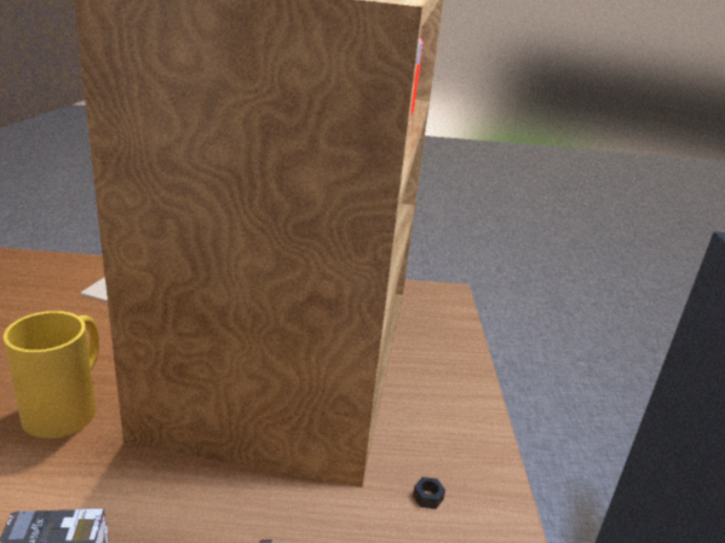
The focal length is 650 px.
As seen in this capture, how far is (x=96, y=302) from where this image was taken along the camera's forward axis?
855 mm

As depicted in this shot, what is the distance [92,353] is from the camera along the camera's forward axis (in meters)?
0.695

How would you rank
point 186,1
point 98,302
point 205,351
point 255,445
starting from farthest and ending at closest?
point 98,302 > point 255,445 > point 205,351 > point 186,1

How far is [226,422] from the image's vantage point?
0.603 metres

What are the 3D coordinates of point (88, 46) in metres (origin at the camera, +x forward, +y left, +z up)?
(0.461, 0.195, 0.160)

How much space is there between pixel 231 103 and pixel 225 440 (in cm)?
32.1

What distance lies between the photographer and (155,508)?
570mm

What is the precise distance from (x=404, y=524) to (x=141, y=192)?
365 millimetres

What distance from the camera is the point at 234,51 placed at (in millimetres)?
446

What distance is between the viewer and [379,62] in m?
0.434

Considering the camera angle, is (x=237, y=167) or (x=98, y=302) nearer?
(x=237, y=167)

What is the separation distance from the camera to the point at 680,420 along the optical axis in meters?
1.013

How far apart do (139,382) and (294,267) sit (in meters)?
0.202

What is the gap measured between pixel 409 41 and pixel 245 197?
0.168m

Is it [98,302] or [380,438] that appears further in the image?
[98,302]

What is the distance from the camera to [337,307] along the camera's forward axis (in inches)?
20.74

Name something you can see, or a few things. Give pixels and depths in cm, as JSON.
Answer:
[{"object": "nut", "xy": [432, 487], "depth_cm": 61.3}, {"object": "mug", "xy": [53, 373], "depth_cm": 60.1}]

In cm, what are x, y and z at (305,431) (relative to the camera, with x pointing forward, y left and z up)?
(59.2, 5.2, -14.6)
